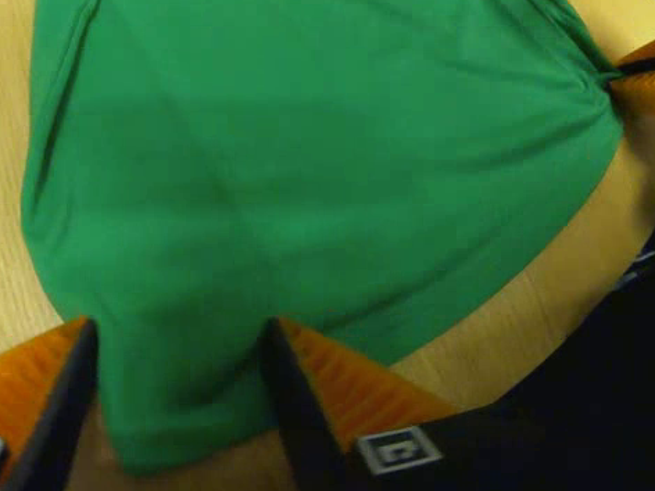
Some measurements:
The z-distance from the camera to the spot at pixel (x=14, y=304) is 12.0cm.
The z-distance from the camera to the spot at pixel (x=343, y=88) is 17.5cm.
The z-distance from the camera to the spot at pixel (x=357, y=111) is 17.4cm.
